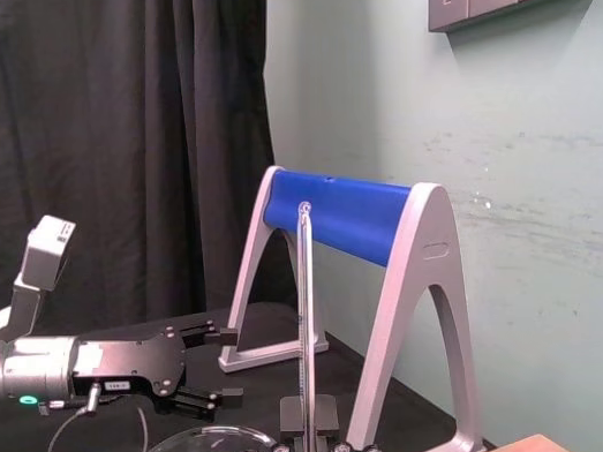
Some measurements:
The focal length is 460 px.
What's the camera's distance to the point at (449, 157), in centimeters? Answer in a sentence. The depth of the point at (449, 157) is 83.5 cm.
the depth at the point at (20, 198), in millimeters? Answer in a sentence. The point at (20, 198) appears at a camera distance of 1175 mm.
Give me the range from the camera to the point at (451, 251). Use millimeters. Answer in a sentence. Relative to the camera, the point at (451, 251) sits at a depth of 373 mm.
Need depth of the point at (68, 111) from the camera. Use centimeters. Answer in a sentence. The camera sees the point at (68, 111) at a depth of 115.9 cm.
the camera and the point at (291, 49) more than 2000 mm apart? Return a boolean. False
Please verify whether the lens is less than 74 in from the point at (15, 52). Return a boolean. True
